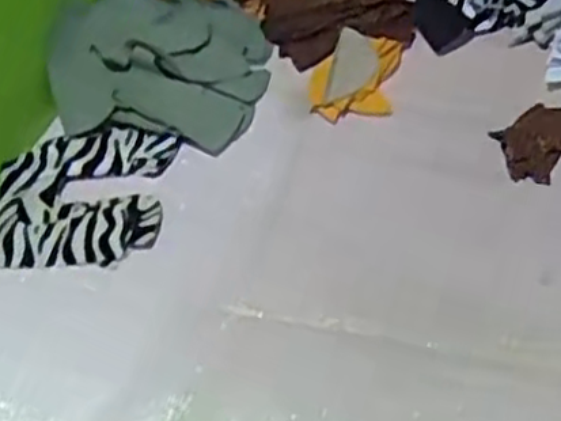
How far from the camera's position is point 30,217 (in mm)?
811

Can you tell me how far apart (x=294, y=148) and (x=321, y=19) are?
15.9cm

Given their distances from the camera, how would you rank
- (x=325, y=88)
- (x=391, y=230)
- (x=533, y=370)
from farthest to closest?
(x=325, y=88) → (x=391, y=230) → (x=533, y=370)

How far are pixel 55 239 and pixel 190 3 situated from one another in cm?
28.0

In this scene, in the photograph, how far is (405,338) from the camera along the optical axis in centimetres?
67.6

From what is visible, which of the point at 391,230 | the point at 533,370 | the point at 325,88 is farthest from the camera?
the point at 325,88

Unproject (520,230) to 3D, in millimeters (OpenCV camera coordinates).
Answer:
(199, 17, 727)

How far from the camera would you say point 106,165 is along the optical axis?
2.772 feet

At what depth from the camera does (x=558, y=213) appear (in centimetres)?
72.5

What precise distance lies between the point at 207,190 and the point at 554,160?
307mm

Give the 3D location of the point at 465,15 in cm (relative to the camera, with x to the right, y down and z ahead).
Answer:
(18.4, -19.5, 87.5)

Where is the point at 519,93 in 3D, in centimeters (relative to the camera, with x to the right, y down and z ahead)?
(22.3, -11.0, 81.5)

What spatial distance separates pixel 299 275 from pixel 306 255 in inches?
0.76

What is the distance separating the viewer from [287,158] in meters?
0.82

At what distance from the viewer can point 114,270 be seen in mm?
767

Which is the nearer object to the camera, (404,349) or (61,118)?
(404,349)

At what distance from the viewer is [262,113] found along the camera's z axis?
862mm

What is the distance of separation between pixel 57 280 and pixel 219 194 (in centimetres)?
15.1

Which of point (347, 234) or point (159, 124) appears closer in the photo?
point (347, 234)

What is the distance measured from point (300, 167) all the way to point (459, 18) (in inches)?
9.28

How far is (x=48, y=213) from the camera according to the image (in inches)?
31.87

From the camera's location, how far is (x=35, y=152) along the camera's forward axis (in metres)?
0.86

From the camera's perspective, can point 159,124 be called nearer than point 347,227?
No
